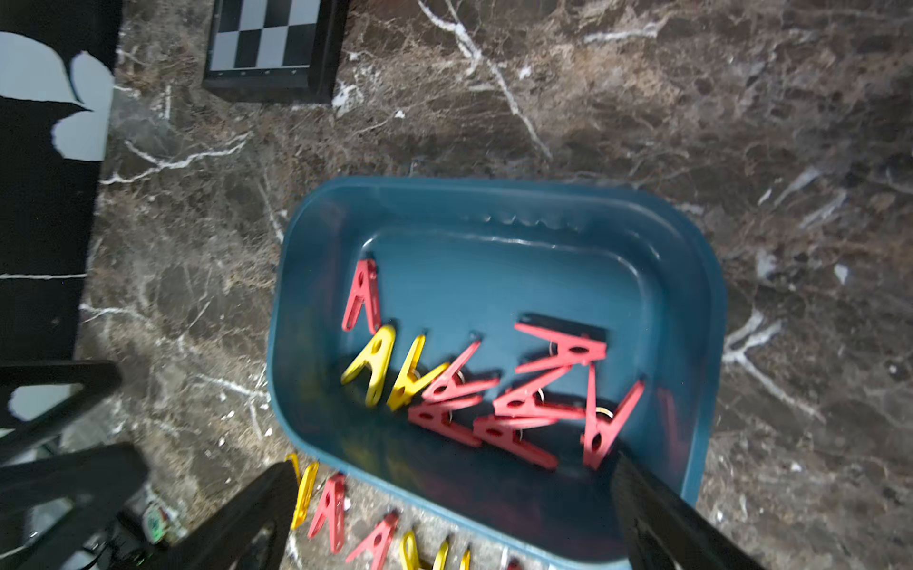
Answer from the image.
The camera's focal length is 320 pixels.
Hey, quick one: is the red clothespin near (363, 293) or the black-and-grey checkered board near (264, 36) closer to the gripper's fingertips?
The red clothespin.
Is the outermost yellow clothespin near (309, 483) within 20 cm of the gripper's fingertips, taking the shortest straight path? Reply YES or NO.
NO.
